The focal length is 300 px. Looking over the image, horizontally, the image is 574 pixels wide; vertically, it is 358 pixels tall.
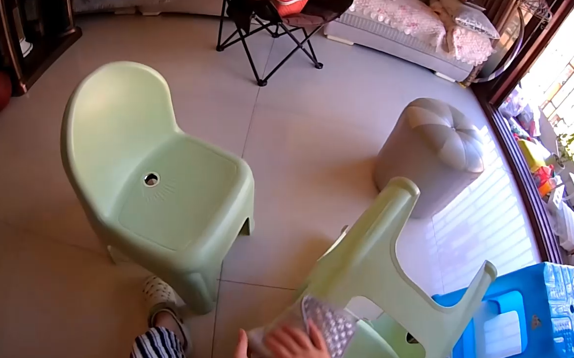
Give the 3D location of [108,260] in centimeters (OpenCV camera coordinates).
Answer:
(-57.7, 24.0, 82.0)

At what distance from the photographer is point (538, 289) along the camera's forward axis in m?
0.523

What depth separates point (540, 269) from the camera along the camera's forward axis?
1.795 ft

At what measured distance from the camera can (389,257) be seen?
1.799 feet

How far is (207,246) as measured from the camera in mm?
609

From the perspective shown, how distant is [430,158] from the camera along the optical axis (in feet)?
2.834

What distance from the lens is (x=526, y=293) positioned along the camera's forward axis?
54.9cm

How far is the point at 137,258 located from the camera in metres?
0.622

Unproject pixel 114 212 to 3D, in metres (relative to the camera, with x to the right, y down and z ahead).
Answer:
(-0.395, 0.065, 0.605)

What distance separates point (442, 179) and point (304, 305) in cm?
64.3

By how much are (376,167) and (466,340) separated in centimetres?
71.1

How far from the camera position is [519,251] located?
2075 millimetres

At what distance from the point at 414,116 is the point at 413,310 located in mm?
686

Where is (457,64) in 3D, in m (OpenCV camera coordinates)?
(1.145, -0.831, 1.761)

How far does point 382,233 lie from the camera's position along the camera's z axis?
1.904ft
